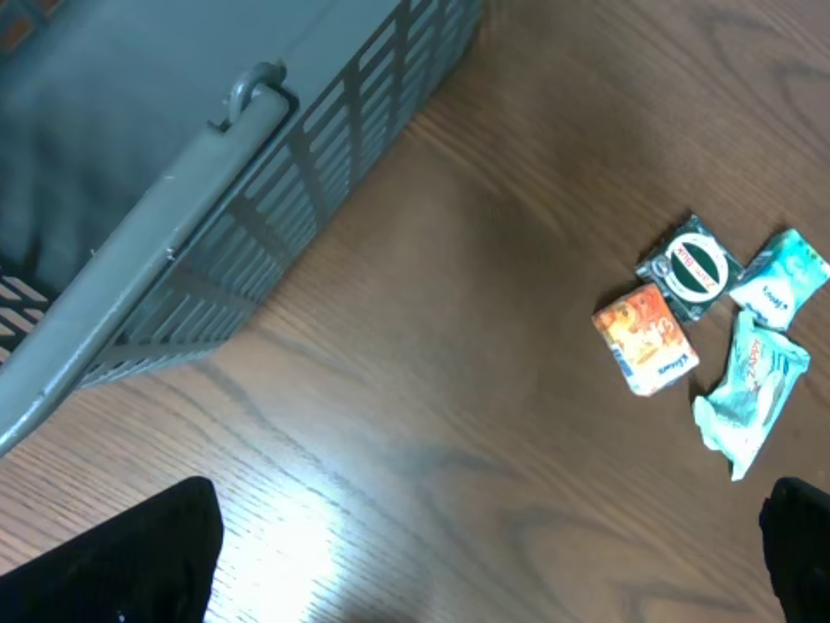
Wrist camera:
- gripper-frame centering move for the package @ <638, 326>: Right: 4.6 inches, down: 5.0 inches
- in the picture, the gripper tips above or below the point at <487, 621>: Above
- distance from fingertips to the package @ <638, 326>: 14.0 inches
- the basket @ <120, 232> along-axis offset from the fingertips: 2.8 inches
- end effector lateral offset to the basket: Left: 3.8 inches
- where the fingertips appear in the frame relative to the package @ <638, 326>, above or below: Below
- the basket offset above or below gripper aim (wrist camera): Up: 1.0 inches
